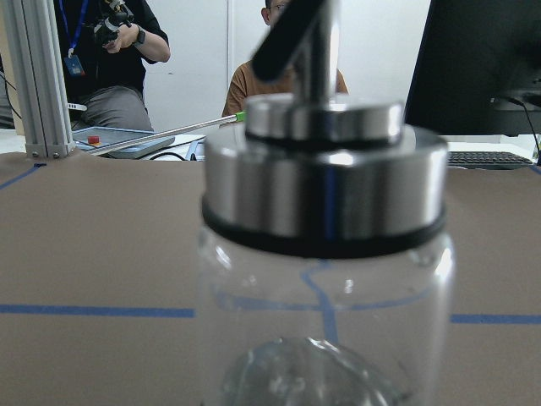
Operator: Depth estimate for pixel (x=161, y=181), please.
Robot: 556mm.
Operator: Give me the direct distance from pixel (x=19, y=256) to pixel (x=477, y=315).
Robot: 390mm.
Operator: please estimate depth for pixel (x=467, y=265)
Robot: 368mm.
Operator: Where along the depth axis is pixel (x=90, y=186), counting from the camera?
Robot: 526mm.
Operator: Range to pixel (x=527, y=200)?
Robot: 540mm.
